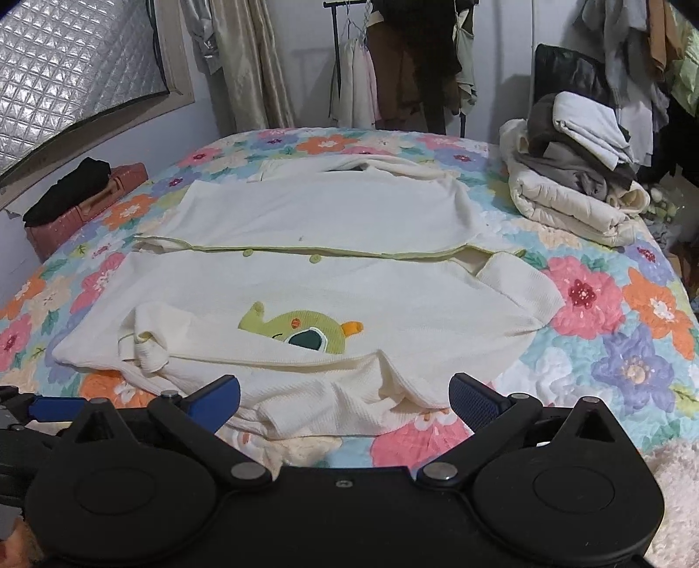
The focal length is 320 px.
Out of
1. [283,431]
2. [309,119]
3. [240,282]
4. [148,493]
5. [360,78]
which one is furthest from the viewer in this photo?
[309,119]

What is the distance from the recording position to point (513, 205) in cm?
56.0

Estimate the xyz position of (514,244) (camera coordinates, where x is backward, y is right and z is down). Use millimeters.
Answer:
(-431, 253, -88)

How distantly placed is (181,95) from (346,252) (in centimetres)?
143.4

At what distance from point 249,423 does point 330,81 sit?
1692 millimetres

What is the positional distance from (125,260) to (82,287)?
11.3 cm

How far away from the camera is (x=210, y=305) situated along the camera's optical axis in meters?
0.405

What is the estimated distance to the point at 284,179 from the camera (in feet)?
2.244

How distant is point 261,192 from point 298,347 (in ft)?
1.397

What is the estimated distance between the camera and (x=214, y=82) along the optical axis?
131.2cm

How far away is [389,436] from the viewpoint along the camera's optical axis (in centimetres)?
28.9

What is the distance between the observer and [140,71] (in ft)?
2.930

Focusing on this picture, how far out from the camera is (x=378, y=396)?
0.298 metres

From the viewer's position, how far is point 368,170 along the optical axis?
0.628 meters

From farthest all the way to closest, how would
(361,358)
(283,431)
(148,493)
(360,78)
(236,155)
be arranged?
(360,78)
(236,155)
(361,358)
(283,431)
(148,493)

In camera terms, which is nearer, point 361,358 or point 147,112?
point 361,358

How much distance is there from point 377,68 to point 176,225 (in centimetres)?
99.8

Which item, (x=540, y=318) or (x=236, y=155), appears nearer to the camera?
(x=540, y=318)

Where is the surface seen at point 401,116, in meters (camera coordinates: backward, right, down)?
(-1.147, 0.234, -0.752)

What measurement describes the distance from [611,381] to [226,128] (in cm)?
185.3

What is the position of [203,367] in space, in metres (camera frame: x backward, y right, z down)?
(-0.326, -0.151, 0.069)

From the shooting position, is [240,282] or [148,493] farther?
[240,282]

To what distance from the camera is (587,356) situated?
31.3cm
